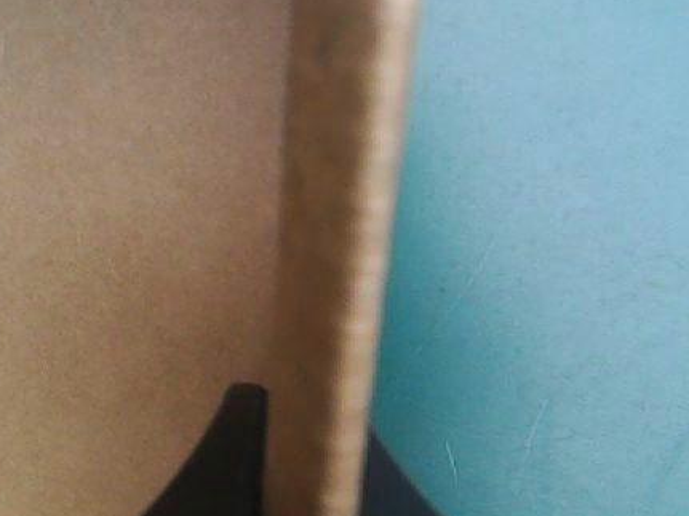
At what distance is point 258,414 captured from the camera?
0.11m

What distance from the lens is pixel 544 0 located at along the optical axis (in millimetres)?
272

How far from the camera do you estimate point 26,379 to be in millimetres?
179

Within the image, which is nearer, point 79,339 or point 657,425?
point 79,339

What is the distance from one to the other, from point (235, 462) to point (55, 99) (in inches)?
4.17

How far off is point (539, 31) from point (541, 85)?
19 millimetres

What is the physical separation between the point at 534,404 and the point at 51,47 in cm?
18.7

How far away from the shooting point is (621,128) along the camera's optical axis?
10.56 inches

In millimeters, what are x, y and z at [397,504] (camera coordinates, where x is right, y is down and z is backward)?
(6, 27, -87)

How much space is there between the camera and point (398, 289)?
0.27 meters

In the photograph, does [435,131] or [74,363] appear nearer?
[74,363]

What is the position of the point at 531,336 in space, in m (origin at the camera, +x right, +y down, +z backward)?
(0.061, 0.026, -0.268)

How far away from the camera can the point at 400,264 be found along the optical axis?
10.74 inches

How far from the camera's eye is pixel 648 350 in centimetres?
26.5

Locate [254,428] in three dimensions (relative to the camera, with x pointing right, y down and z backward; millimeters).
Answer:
(-12, 22, -102)

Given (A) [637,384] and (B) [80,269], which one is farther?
(A) [637,384]

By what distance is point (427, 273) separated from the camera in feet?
0.89

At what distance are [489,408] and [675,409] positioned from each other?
5.7 cm

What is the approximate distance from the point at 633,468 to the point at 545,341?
0.05 metres

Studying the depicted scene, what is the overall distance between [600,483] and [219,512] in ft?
0.69

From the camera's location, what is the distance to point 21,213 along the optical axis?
0.17m
